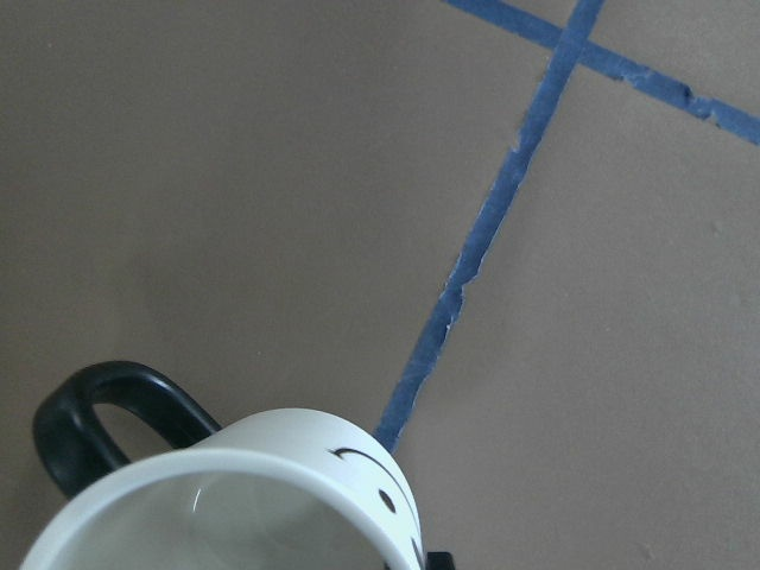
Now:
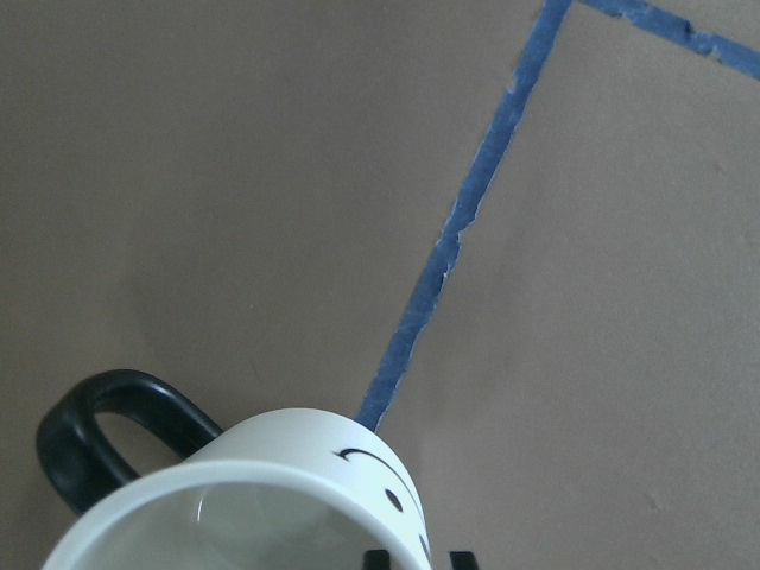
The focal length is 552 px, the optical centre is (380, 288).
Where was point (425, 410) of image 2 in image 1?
[427, 458]
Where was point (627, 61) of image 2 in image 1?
[628, 123]
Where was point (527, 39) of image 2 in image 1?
[532, 100]
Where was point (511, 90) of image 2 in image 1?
[515, 149]
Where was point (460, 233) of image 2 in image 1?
[463, 287]
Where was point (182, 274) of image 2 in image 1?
[192, 321]
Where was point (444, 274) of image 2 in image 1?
[447, 327]
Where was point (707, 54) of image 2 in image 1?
[705, 118]
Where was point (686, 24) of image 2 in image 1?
[686, 88]
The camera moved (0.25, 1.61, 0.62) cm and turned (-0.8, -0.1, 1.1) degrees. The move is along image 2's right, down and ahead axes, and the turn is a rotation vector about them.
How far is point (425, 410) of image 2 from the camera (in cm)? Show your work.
Match in image 1: (427, 458)
Lens distortion: small
With the camera's turn undone = (427, 458) rotated by (0.8, 0.1, -1.1) degrees = (431, 449)
Disparity in y = 449 - 410 = 39 px
Pixels from centre = 449 - 288 = 161 px
Depth = (focal length * move down - pixels from centre * move ahead) / disparity = (552 * 1.61 - 161 * 0.62) / 39 = (888.72 - 99.82) / 39 = 788.9 / 39 = 20.2 cm
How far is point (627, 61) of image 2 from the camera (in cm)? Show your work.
Match in image 1: (628, 123)
Lens distortion: small
With the camera's turn undone = (628, 123) rotated by (0.8, 0.1, -1.1) degrees = (627, 110)
Disparity in y = 110 - 61 = 49 px
Pixels from centre = 110 - 288 = -178 px
Depth = (focal length * move down - pixels from centre * move ahead) / disparity = (552 * 1.61 - (-178) * 0.62) / 49 = (888.72 - (-110.36)) / 49 = 999.08 / 49 = 20.4 cm
